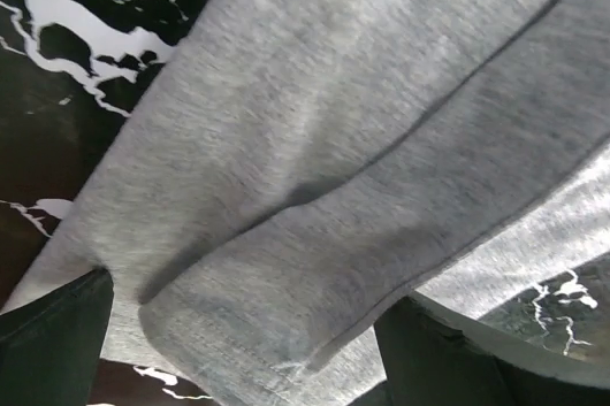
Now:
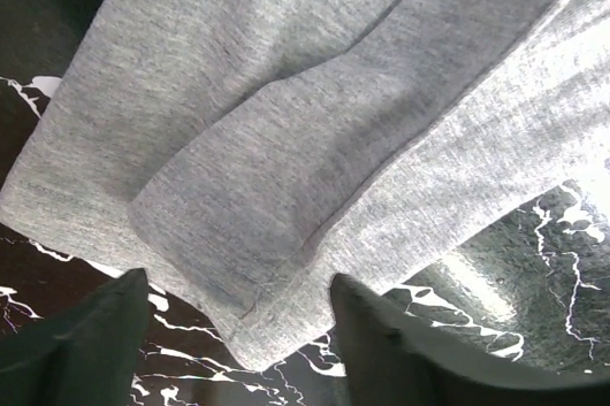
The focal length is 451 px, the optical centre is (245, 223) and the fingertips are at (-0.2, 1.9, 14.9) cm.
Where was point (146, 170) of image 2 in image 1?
[158, 277]
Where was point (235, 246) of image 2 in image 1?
[251, 358]
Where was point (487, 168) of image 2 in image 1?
[493, 264]
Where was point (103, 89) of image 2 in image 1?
[115, 220]
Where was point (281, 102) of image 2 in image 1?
[297, 230]
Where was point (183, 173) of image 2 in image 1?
[197, 286]
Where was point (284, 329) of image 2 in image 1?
out of view
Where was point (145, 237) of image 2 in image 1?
[159, 348]
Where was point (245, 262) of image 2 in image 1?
[261, 373]
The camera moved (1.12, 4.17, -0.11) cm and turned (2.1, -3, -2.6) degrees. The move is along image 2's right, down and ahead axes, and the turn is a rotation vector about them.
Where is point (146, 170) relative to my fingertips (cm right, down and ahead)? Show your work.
In image 1: (158, 277)
Lens distortion: small
Without the rotation = (158, 277) rotated by (-2.1, 3, 2.6) degrees = (179, 290)
Parallax in y = 290 - 170 = 120 px
Pixels from centre = 290 - 223 = 67 px
Depth = (focal length * move down - pixels from centre * move ahead) / parallax = (451 * 4.17 - 67 * (-0.11)) / 120 = (1880.67 - (-7.37)) / 120 = 1888.04 / 120 = 15.7 cm
Right of the camera = (x - centre x) * depth / focal length = (146 - 245) * 15.7 / 451 = -3.4 cm
Down from the camera = (y - centre y) * depth / focal length = (170 - 223) * 15.7 / 451 = -1.8 cm
Offset = (right, down, depth) - fingertips = (-3.4, -1.8, 15.7) - (-0.2, 1.9, 14.9) = (-3.2, -3.7, 0.8) cm
Is that point where the fingertips would close? no
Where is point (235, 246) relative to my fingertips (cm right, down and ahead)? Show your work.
In image 1: (251, 358)
Lens distortion: small
Without the rotation = (251, 358) rotated by (-2.1, 3, 2.6) degrees = (268, 377)
Parallax in y = 377 - 246 = 131 px
Pixels from centre = 377 - 223 = 154 px
Depth = (focal length * move down - pixels from centre * move ahead) / parallax = (451 * 4.17 - 154 * (-0.11)) / 131 = (1880.67 - (-16.94)) / 131 = 1897.61 / 131 = 14.5 cm
Right of the camera = (x - centre x) * depth / focal length = (235 - 245) * 14.5 / 451 = -0.3 cm
Down from the camera = (y - centre y) * depth / focal length = (246 - 223) * 14.5 / 451 = 0.7 cm
Offset = (right, down, depth) - fingertips = (-0.3, 0.7, 14.5) - (-0.2, 1.9, 14.9) = (-0.1, -1.2, -0.4) cm
Is that point where the fingertips would close? maybe
